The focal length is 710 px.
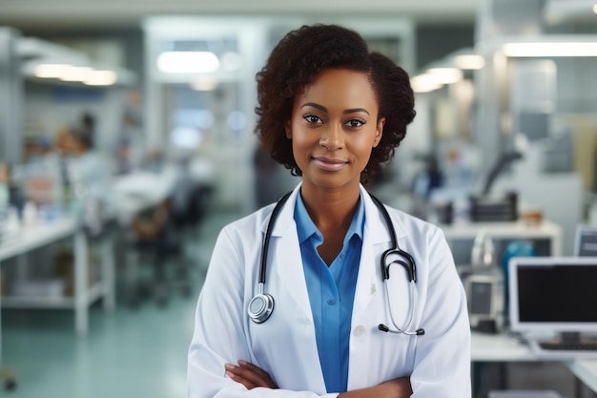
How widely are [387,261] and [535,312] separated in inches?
50.2

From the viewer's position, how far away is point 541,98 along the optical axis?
585cm

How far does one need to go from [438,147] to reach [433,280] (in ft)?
34.2

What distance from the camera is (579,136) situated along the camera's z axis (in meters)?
7.50

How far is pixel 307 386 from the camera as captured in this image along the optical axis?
1547 mm

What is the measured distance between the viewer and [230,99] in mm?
12812

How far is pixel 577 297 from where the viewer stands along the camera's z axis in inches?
104

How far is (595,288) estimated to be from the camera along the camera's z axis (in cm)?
262

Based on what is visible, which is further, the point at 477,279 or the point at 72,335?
the point at 72,335

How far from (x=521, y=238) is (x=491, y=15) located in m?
2.41

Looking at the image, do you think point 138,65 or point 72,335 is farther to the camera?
point 138,65

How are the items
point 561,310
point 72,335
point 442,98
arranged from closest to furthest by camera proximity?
point 561,310 → point 72,335 → point 442,98

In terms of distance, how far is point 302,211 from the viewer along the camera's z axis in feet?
5.46

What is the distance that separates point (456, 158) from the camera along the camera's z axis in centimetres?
857

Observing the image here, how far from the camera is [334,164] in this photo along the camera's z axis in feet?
4.91

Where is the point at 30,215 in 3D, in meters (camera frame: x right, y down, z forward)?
(-2.17, 0.13, 5.76)

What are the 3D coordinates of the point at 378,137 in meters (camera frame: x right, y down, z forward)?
(0.18, -0.14, 1.62)

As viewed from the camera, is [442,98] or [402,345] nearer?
[402,345]

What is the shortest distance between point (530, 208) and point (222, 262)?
391cm

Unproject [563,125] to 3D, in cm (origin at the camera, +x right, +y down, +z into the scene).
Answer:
(280, -78, 755)

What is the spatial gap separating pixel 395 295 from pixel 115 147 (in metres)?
11.8

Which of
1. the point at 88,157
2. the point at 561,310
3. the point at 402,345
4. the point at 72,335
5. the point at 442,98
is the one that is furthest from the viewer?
the point at 442,98

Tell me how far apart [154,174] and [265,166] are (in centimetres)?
151
